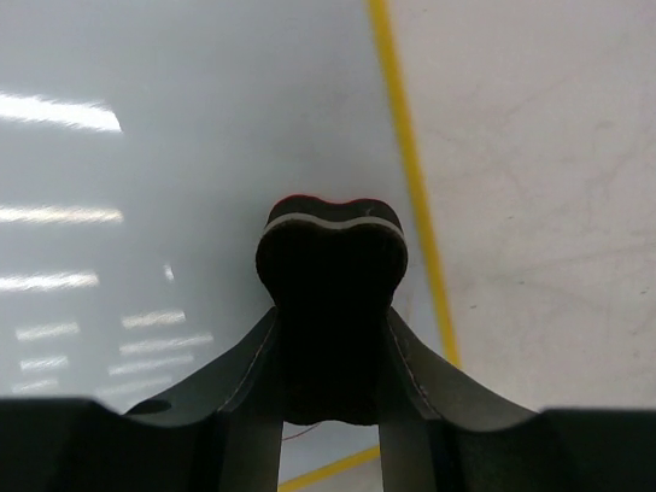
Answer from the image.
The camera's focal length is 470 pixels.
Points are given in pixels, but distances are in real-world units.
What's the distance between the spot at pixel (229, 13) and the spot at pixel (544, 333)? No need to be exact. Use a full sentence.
The spot at pixel (229, 13) and the spot at pixel (544, 333) are 0.25 m apart.
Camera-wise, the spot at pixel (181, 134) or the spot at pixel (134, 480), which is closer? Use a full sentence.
The spot at pixel (181, 134) and the spot at pixel (134, 480) differ in depth, and the closer of them is the spot at pixel (134, 480).
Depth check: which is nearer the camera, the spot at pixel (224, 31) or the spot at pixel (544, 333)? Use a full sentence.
Comparing the spot at pixel (224, 31) and the spot at pixel (544, 333), the smaller distance from the camera belongs to the spot at pixel (544, 333).
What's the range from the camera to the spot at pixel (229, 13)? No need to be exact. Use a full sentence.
In this image, the depth of the spot at pixel (229, 13) is roughly 0.28 m.
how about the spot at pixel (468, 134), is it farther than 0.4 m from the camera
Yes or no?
no
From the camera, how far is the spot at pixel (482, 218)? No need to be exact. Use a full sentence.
The distance between the lens and the spot at pixel (482, 218) is 0.23 m.
